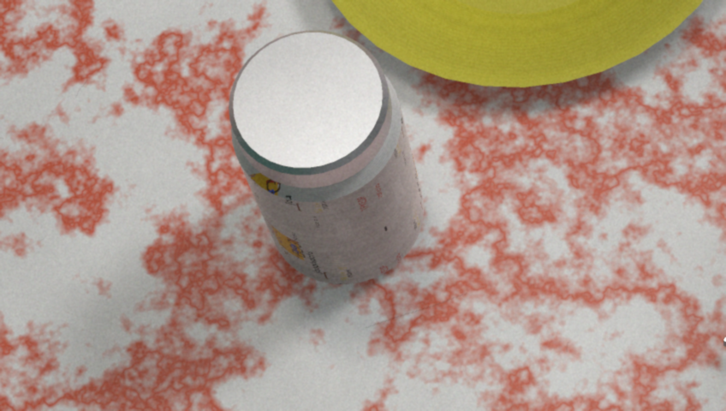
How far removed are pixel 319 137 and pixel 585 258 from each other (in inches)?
5.52

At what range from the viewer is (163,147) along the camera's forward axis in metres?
0.84

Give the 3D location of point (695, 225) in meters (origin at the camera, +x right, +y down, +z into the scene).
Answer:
(0.131, 0.008, 0.794)

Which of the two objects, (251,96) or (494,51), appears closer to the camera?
(251,96)

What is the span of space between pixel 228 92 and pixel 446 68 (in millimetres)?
95

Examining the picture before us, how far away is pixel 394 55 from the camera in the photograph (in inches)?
32.41

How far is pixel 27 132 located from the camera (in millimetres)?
850

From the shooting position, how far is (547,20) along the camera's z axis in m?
0.83

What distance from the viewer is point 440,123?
2.711 feet

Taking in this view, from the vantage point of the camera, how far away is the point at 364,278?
79.4 cm

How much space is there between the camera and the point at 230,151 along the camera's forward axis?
83.3 centimetres

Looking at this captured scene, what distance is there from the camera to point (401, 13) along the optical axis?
836 mm

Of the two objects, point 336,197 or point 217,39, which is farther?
point 217,39

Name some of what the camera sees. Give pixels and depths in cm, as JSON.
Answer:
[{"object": "jar", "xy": [327, 156], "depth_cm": 70.7}]

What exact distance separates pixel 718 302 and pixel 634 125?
8.3cm

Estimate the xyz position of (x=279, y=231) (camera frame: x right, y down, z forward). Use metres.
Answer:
(-0.032, 0.010, 0.766)

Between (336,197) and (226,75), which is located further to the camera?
(226,75)

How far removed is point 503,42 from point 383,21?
5.0cm
